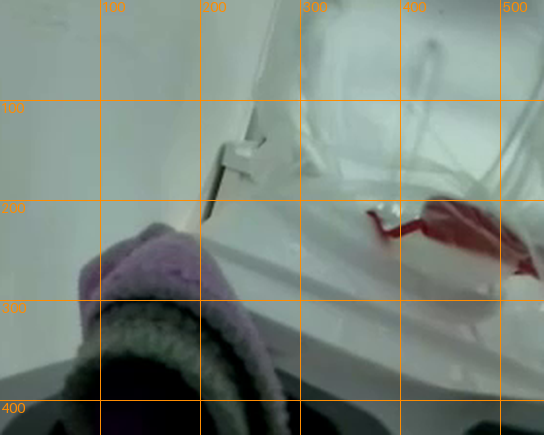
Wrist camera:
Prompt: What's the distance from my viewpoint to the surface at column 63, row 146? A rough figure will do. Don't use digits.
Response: Two hundred ninety-seven millimetres

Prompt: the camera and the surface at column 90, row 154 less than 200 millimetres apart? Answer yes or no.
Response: No

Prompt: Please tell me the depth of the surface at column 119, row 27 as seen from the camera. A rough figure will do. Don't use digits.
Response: Three hundred seven millimetres

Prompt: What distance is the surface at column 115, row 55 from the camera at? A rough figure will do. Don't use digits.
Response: Three hundred twenty-three millimetres

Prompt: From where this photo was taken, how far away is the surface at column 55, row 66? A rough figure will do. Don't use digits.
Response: Two hundred thirty-nine millimetres

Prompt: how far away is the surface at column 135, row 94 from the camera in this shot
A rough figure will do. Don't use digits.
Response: Three hundred ninety-seven millimetres

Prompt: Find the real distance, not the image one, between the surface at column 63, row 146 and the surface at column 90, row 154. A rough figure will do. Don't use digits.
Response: Fifty-five millimetres

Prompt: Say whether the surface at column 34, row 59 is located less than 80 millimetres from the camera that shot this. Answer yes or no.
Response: No

